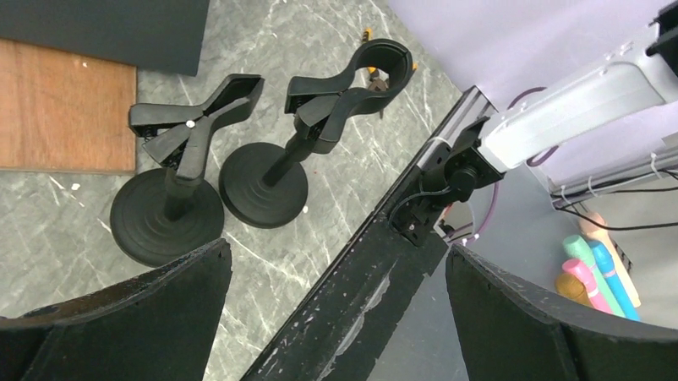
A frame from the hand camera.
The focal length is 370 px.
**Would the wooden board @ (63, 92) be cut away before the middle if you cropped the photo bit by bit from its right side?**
No.

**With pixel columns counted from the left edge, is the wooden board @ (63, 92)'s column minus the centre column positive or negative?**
Negative.

